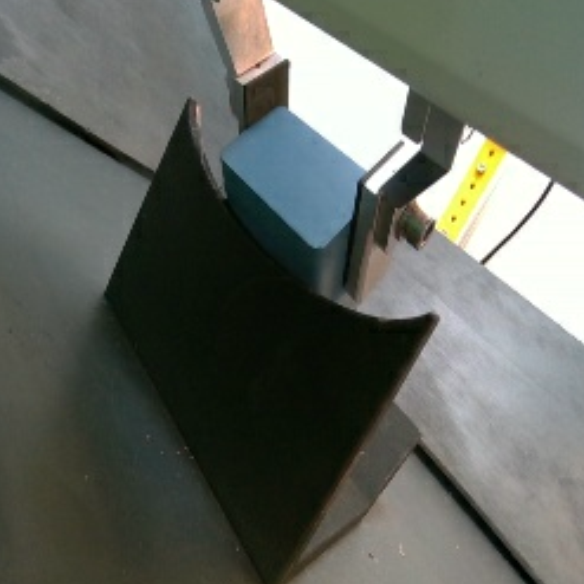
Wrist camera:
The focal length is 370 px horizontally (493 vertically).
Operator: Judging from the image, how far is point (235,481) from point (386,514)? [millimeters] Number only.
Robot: 105
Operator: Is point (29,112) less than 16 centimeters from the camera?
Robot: no
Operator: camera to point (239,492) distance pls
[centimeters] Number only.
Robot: 11.5
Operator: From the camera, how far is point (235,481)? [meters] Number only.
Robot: 0.116
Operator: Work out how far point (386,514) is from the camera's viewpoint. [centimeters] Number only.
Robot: 18.8
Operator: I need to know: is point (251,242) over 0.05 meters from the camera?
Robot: yes
